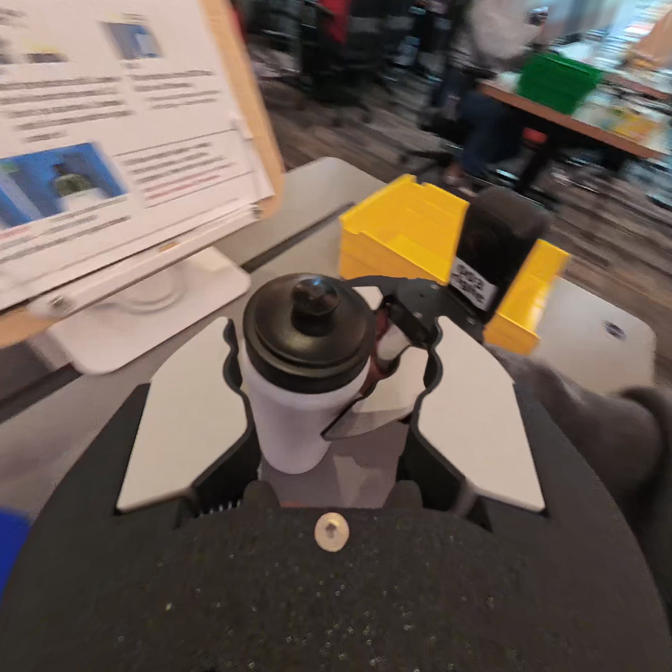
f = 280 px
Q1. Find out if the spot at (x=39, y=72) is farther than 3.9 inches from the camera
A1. Yes

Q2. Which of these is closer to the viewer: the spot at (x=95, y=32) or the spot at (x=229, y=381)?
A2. spot at (x=229, y=381)

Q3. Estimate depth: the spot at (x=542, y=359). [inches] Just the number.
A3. 16.9

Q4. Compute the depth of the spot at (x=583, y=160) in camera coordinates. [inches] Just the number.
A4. 109.2

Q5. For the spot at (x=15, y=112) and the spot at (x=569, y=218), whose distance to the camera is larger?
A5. spot at (x=569, y=218)

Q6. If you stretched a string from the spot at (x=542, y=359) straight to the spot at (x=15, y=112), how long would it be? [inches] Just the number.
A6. 23.8

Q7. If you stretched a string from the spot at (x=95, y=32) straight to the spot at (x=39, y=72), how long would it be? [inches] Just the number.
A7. 2.0

